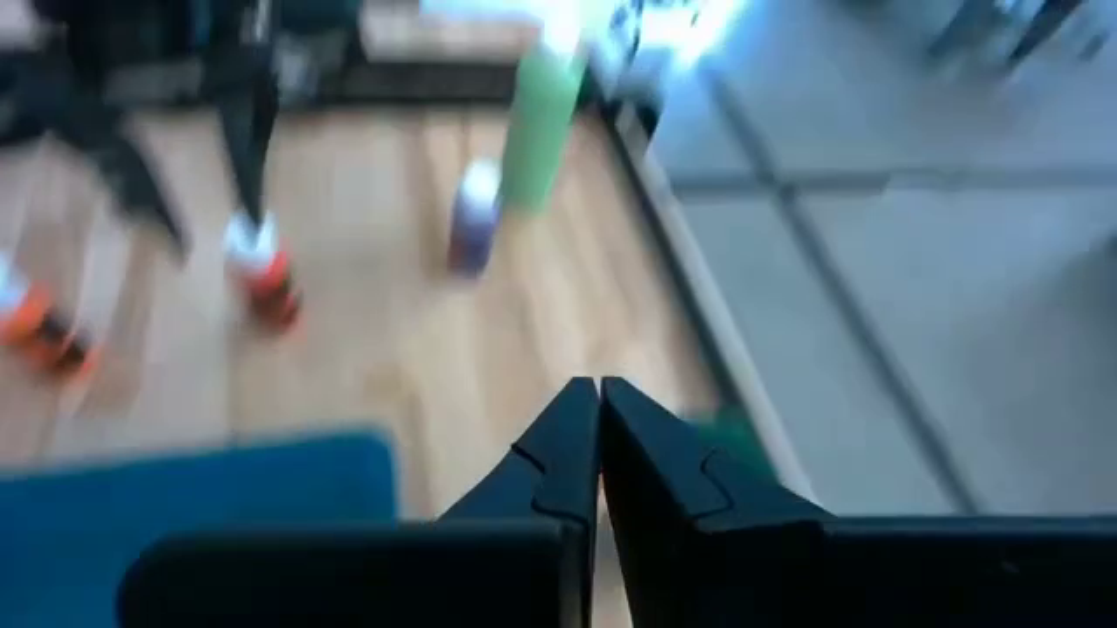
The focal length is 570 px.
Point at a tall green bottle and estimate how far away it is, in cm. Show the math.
Location: (552, 67)
Opposite edges: (512, 111), (570, 124)
Size in the image = sqrt((570 - 512)^2 + (124 - 111)^2) = 59 px
Actual size: about 4.7 cm
Depth = focal length * actual size / size in the image = 570 * 4.7 / 59 = 45.4 cm
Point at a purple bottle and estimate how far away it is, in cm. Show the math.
Location: (479, 191)
Opposite edges: (452, 216), (497, 219)
Size in the image = sqrt((497 - 452)^2 + (219 - 216)^2) = 45 px
Actual size: about 3.3 cm
Depth = focal length * actual size / size in the image = 570 * 3.3 / 45 = 41.8 cm
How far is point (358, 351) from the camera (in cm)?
41.5
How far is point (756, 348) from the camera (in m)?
1.585
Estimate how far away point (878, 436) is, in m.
1.510
